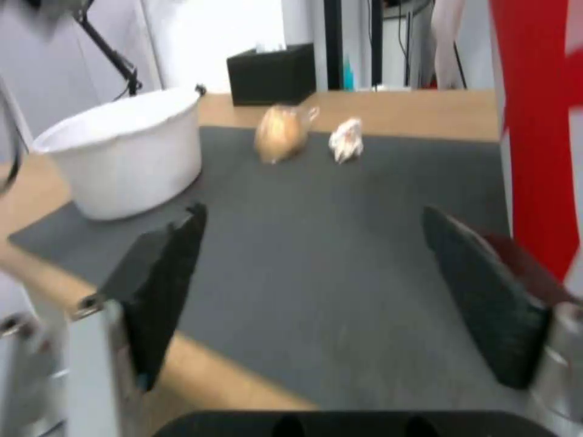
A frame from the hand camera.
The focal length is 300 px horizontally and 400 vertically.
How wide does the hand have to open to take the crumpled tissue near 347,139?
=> Something like 5.3 cm.
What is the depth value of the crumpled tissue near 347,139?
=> I'd say 45.4 cm.
